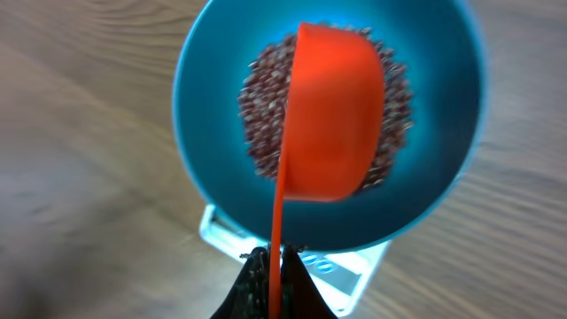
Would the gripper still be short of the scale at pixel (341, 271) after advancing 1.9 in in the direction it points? Yes
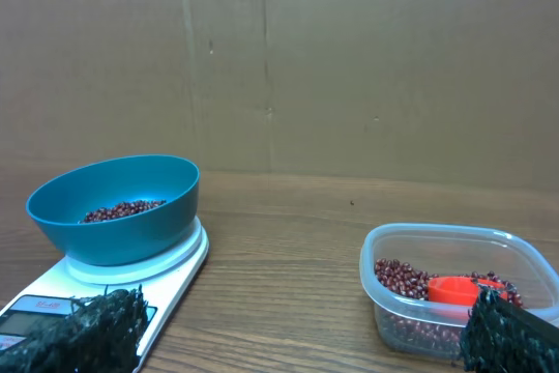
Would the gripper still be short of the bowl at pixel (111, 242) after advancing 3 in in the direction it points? Yes
